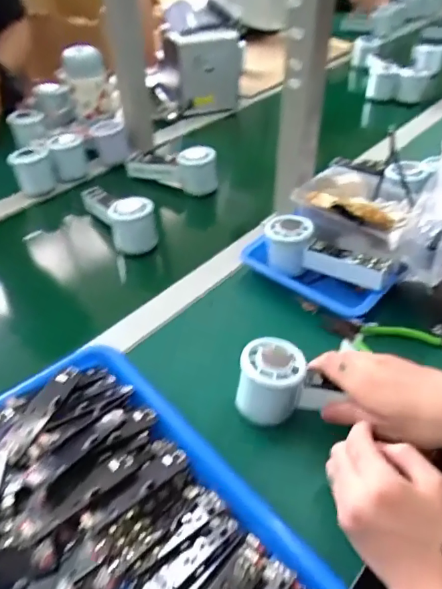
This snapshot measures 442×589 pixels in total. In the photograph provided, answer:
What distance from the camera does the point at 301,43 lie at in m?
0.54

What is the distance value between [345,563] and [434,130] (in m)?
0.90

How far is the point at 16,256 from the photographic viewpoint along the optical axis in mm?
1042

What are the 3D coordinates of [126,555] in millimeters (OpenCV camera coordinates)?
(-71, 196, 355)

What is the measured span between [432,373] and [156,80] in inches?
35.22

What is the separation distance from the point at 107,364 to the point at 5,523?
0.16m

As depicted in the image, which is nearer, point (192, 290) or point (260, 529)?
point (260, 529)

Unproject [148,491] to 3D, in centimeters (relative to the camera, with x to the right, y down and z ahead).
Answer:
(-5.8, 15.7, 37.7)

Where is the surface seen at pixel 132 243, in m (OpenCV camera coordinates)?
(-0.119, -0.068, 0.633)

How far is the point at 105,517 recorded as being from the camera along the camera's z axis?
363 mm

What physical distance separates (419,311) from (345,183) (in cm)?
21.5

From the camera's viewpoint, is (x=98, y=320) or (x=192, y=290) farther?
(x=98, y=320)

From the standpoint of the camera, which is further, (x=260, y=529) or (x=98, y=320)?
(x=98, y=320)

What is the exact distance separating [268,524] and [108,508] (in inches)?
4.86

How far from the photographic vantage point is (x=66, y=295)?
1.17 meters

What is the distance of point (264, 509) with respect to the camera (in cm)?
36.6

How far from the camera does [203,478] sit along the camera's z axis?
1.290ft

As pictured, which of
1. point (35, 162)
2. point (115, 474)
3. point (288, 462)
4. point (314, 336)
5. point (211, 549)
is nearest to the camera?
point (211, 549)

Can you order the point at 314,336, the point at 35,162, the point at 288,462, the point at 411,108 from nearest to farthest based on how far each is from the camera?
the point at 288,462 < the point at 314,336 < the point at 35,162 < the point at 411,108

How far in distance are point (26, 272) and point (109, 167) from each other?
1.343ft

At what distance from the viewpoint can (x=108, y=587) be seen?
0.34 meters

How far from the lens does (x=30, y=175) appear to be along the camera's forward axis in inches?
28.70

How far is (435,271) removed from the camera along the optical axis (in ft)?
1.59
